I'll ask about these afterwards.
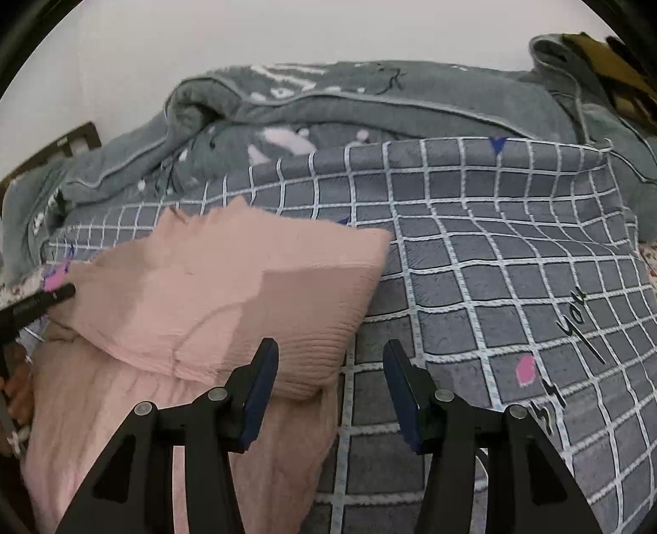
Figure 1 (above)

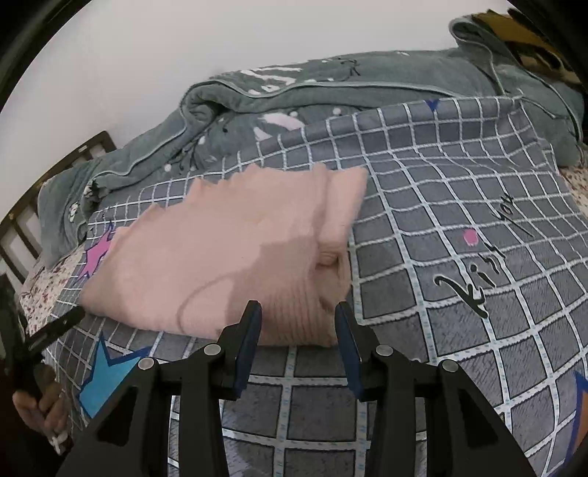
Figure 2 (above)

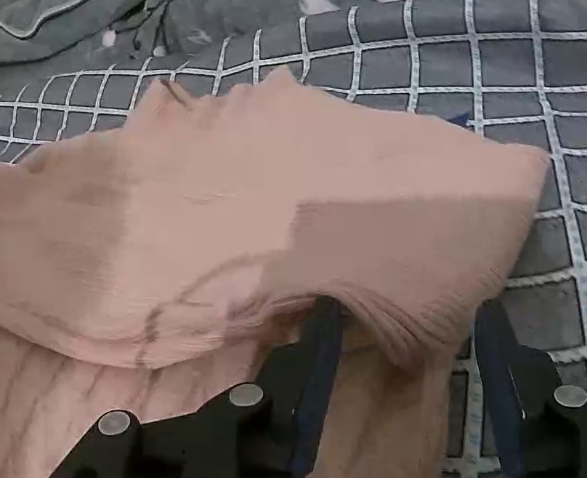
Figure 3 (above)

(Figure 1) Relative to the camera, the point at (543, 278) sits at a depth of 16.6 centimetres.
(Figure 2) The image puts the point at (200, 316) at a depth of 15.0 centimetres.
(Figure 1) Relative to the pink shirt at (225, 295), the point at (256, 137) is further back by 12.9 centimetres.
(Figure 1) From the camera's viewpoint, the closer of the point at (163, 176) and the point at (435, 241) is the point at (435, 241).
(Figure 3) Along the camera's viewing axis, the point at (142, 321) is 18.2 centimetres out.
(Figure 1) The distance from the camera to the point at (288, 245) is 22.5 centimetres.
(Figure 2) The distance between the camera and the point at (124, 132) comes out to 77.5 centimetres.
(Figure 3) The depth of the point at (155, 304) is 18.7 centimetres.
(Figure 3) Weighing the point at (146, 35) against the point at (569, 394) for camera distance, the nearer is the point at (569, 394).
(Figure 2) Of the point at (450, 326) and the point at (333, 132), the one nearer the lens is the point at (450, 326).
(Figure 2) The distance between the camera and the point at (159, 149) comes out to 41.7 centimetres.
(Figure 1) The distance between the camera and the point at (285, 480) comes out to 9.0 centimetres.
